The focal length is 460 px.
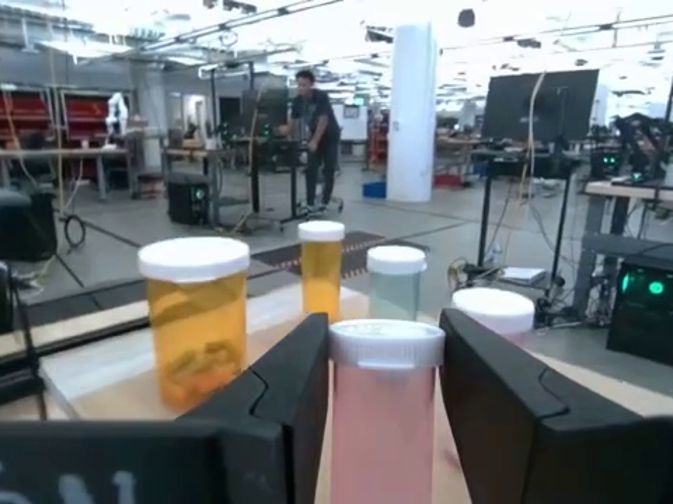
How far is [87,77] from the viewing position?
16.480 ft

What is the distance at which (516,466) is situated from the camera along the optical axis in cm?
6.6

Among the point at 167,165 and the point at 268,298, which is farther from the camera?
the point at 167,165

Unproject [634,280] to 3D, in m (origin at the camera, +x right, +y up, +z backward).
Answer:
(1.503, -0.145, -2.266)

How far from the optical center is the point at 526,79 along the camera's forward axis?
287.9 centimetres

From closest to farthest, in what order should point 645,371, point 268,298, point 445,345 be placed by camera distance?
point 445,345
point 268,298
point 645,371

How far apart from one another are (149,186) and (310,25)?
8.979ft

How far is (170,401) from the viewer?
0.202 meters

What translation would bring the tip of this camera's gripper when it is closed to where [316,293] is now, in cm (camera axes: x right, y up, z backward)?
(-2.3, -0.7, -16.9)

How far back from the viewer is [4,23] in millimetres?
4584

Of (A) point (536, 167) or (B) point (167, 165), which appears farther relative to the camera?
(B) point (167, 165)

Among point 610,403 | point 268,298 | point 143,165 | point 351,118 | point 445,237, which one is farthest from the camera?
point 351,118

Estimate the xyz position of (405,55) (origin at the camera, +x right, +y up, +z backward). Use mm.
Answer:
(820, 2333, -5349)

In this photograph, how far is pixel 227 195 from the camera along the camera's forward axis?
512.2 centimetres

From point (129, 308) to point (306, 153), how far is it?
4144mm

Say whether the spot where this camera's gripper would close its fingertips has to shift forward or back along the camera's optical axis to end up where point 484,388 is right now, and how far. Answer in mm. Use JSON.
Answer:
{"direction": "back", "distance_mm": 33}

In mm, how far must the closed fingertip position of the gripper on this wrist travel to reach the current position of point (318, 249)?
164

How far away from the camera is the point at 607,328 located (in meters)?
2.546

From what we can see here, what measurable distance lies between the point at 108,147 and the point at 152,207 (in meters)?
0.825

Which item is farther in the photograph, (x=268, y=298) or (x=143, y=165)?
(x=143, y=165)

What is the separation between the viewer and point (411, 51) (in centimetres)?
532.2

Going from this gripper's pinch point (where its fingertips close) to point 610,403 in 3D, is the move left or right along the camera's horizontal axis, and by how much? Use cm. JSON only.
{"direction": "right", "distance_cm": 2.7}

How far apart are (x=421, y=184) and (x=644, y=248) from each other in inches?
137.56

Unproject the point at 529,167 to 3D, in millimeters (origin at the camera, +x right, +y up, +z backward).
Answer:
(1157, 510, -2712)

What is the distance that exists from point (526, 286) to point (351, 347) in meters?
3.186

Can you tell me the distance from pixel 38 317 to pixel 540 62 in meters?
5.499

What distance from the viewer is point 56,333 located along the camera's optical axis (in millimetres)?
583
